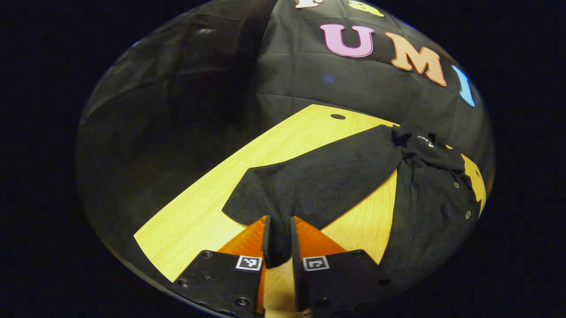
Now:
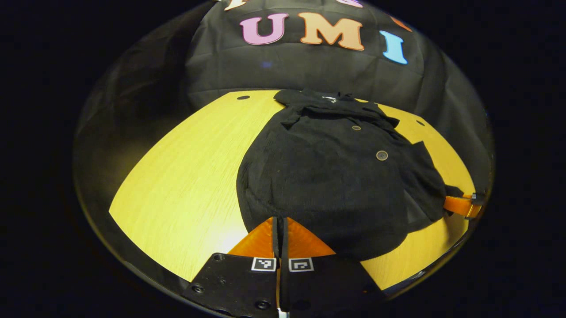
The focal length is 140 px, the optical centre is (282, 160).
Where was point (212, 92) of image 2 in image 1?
[284, 98]
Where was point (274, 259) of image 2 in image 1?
on the gripper
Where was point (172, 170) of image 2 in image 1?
hidden
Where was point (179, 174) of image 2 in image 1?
hidden
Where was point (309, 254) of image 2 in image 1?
on the gripper
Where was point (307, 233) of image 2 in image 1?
on the gripper
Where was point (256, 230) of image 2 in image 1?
on the gripper
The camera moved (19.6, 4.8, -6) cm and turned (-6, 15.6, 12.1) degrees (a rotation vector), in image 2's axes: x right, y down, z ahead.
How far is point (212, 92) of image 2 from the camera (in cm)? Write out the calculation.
In image 1: (284, 98)
Lens distortion: too large to triangulate
Estimated depth ≈ 74.1 cm
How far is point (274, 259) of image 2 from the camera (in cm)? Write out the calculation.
In image 1: it moves with the camera, so can't triangulate
Estimated depth ≈ 6.2 cm
